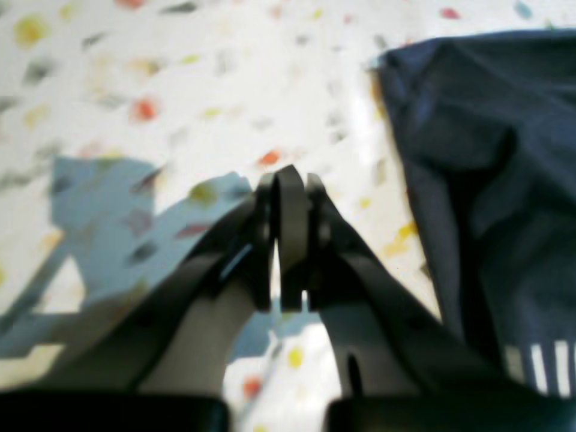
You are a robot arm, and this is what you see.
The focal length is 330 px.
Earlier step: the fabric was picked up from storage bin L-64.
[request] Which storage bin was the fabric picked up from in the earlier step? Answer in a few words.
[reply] Storage bin L-64
[request] What's the distance between the spot @ (546,198) and pixel (533,122)? Report lengths in centimetres. Answer in JSON.
[reply] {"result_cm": 4.8}
[request] From the camera's point of view, which is nearer: the spot @ (546,198) or pixel (65,252)? Answer in JSON.
[reply] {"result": "pixel (65,252)"}
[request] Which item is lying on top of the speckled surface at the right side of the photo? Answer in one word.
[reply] Cloth
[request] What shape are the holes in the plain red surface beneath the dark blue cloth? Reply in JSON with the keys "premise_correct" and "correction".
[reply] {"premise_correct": false, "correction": "The surface is not plain red; it is white with scattered multicoloured specks, and no holes are visible."}
[request] Who's closer to the camera, pixel (223,93) or pixel (533,122)? Answer in JSON.
[reply] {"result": "pixel (223,93)"}
[request] How far is pixel (523,306) from me, looking through this camera? Report lengths in centimetres. Answer in JSON.
[reply] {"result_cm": 17.3}
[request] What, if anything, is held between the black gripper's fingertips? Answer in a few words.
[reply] Nothing visible
